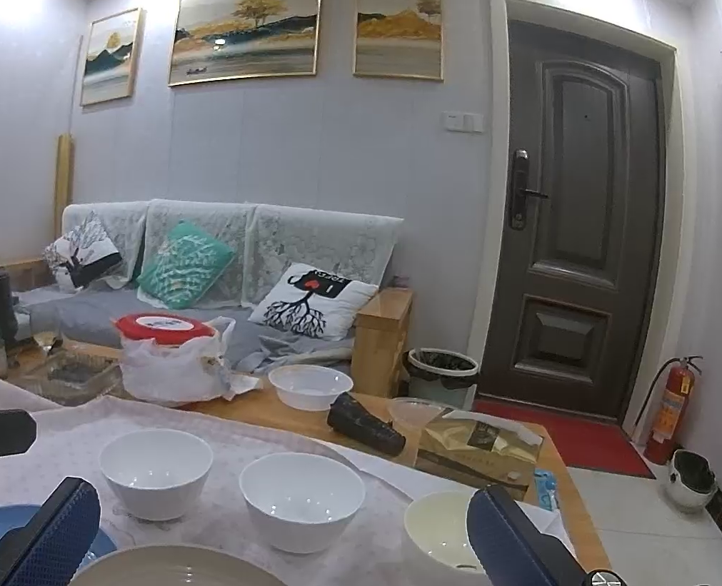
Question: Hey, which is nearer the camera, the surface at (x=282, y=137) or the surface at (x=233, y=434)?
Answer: the surface at (x=233, y=434)

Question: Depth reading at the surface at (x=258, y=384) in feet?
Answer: 2.4 feet

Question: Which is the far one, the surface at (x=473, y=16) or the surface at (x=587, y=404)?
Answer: the surface at (x=587, y=404)

